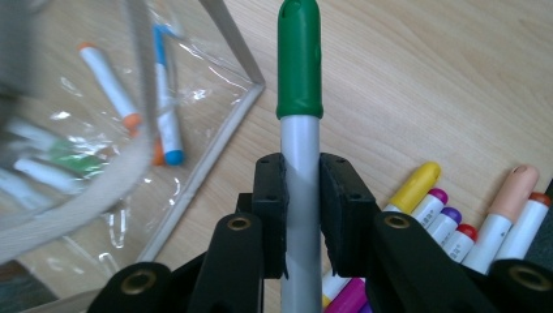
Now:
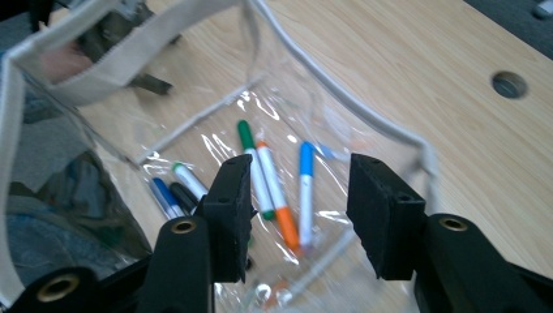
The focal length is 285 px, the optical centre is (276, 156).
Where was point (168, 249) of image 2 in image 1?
on the gripper
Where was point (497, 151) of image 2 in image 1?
out of view
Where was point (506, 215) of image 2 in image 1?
[427, 36]
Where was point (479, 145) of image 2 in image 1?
out of view
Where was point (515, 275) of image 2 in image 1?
on the gripper
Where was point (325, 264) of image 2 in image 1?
[207, 168]
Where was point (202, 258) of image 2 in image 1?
on the gripper
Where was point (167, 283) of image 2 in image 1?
on the gripper
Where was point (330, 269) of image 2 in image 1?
[218, 172]
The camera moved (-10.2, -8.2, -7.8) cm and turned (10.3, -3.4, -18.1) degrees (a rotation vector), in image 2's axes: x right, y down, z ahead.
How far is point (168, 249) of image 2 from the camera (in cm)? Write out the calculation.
Same point in image 1: it moves with the camera, so can't triangulate
Depth by eye ≈ 6.0 cm
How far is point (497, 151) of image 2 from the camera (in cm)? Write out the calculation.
Same point in image 1: out of view, so can't triangulate
Depth by eye ≈ 35.9 cm
